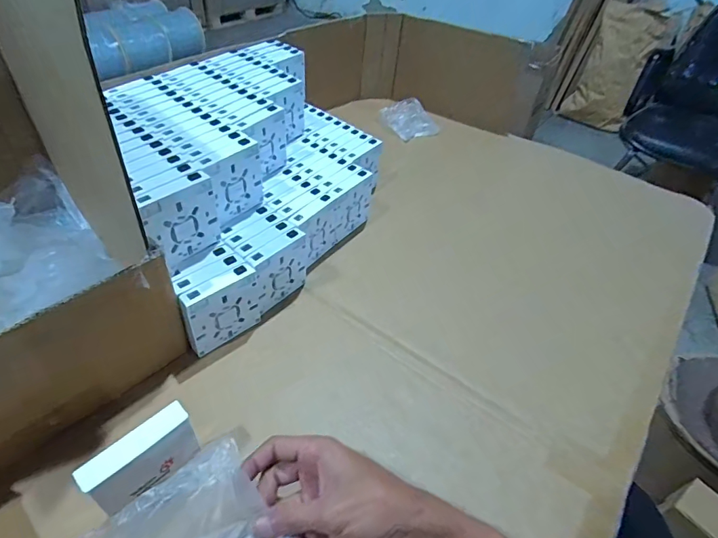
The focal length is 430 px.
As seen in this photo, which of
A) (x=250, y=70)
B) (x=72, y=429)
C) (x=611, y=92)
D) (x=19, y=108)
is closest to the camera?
(x=72, y=429)

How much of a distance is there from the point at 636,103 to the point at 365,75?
4.326 feet

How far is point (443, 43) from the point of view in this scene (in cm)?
95.7

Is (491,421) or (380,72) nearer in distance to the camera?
(491,421)

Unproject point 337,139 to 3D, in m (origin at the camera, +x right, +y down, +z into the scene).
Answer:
(-0.038, -0.216, 0.719)

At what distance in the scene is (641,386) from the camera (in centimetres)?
53.4

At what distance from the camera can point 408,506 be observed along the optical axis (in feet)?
1.05

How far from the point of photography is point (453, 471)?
1.433 ft

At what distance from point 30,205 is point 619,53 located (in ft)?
9.00

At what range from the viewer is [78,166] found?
531mm

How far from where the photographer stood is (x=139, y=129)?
510mm

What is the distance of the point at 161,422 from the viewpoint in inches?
13.29

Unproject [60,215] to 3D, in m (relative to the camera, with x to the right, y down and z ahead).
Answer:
(-0.410, -0.073, 0.564)

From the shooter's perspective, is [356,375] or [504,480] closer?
[504,480]

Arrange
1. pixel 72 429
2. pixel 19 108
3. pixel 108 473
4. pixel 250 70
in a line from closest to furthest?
pixel 108 473 → pixel 72 429 → pixel 19 108 → pixel 250 70

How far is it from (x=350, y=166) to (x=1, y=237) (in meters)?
0.45

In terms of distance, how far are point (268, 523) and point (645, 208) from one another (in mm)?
816

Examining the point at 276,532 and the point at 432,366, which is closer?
the point at 276,532

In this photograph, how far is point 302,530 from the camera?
0.31 m

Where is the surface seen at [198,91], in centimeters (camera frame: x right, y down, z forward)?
(-23.1, -25.4, 60.3)

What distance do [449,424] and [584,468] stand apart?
128mm

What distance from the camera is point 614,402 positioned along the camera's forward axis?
1.628 feet

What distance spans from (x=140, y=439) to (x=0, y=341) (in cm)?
13.2
